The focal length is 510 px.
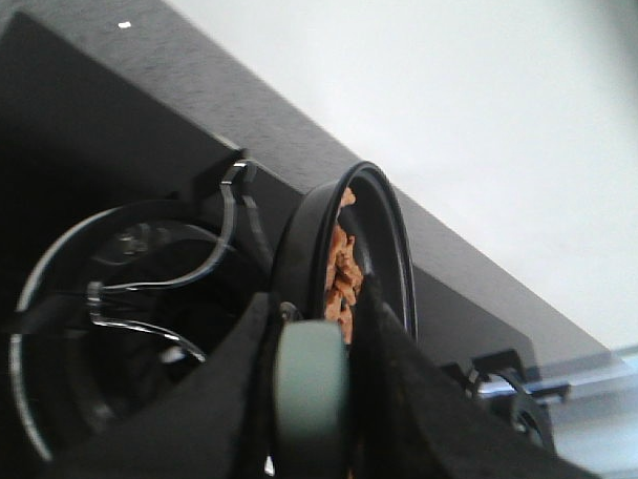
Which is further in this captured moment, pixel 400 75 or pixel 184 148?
pixel 400 75

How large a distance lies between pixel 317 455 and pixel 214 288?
8.86 inches

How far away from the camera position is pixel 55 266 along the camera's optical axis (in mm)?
256

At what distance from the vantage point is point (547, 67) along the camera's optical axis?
1.462ft

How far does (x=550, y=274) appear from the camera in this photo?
2.601 feet

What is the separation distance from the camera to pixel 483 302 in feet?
2.272

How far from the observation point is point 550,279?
807 mm

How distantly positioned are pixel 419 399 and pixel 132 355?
19.9cm

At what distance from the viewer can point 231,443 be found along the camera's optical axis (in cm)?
6.2

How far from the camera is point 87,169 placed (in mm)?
309

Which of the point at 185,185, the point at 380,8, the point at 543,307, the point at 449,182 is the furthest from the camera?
the point at 543,307

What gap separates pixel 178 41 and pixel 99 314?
0.889ft

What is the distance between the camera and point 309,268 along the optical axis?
158 mm

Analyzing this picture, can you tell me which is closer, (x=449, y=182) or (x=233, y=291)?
(x=233, y=291)

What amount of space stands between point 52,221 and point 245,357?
9.21 inches

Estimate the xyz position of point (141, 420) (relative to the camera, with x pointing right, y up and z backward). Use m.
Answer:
(-0.023, -0.023, -0.068)

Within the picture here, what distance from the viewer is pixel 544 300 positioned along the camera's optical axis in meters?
0.878

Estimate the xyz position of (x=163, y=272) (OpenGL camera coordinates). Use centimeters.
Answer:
(-8.6, -1.8, -28.7)

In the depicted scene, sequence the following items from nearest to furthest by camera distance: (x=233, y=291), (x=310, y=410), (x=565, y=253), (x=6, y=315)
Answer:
(x=310, y=410) → (x=6, y=315) → (x=233, y=291) → (x=565, y=253)

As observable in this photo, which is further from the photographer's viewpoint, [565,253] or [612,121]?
[565,253]

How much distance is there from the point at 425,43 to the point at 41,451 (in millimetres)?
387

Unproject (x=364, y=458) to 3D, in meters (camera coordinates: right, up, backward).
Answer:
(0.008, -0.040, -0.097)

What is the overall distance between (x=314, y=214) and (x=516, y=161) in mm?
446
